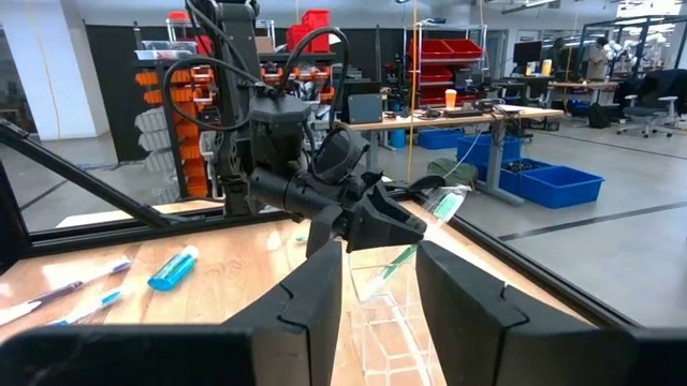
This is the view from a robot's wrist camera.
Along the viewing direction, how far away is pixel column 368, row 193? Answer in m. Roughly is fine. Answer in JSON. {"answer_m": 0.4}
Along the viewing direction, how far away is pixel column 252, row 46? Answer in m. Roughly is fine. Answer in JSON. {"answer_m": 0.5}
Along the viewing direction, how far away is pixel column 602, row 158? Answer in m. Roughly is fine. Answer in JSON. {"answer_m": 4.0}
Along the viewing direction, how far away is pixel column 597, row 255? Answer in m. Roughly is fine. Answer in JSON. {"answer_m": 2.1}
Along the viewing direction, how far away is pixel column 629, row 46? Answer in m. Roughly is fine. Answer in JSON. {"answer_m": 4.8}
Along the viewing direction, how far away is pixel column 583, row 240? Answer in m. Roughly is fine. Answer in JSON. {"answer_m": 2.3}
